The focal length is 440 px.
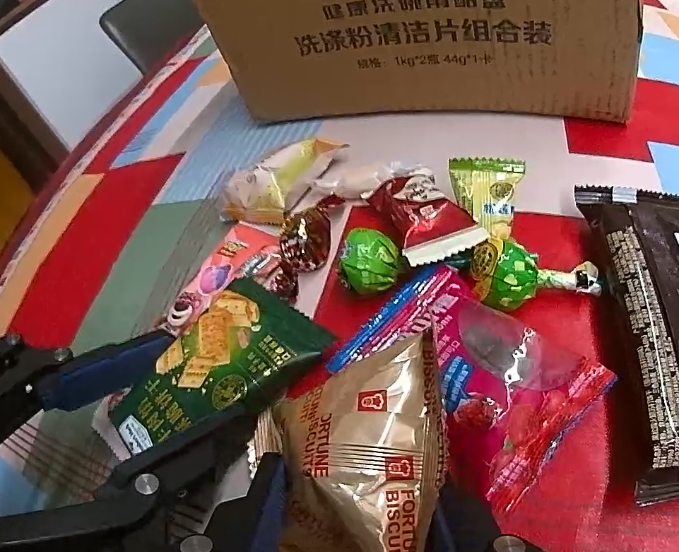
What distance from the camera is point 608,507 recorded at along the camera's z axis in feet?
0.328

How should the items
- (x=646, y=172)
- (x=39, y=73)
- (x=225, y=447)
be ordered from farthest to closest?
(x=39, y=73)
(x=646, y=172)
(x=225, y=447)

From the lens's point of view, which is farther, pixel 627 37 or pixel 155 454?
pixel 627 37

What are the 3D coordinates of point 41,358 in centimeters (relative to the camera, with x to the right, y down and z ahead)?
(-10.9, 2.5, 13.0)

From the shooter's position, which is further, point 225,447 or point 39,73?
point 39,73

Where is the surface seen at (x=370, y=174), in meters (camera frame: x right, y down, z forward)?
(0.014, -0.049, 0.204)

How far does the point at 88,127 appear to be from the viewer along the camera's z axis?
0.925 meters

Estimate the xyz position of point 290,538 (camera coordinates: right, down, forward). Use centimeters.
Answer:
(-1.4, 7.1, 10.2)

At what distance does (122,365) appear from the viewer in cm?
14.7

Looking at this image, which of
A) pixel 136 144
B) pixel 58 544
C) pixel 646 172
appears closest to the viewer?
pixel 58 544

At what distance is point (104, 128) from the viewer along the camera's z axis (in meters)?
0.415

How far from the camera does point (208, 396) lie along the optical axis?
0.475 feet

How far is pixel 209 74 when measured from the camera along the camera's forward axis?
0.402 meters

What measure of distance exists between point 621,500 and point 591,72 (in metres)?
0.195

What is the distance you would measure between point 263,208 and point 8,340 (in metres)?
0.127

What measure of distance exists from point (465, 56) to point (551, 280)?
130 mm

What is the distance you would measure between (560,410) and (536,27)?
0.576 ft

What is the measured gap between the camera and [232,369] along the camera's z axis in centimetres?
14.9

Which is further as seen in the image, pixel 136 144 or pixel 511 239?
pixel 136 144

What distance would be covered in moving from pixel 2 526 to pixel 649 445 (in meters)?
0.176

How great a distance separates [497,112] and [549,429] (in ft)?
0.610

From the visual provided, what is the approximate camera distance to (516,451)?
103mm

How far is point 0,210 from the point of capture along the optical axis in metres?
0.846
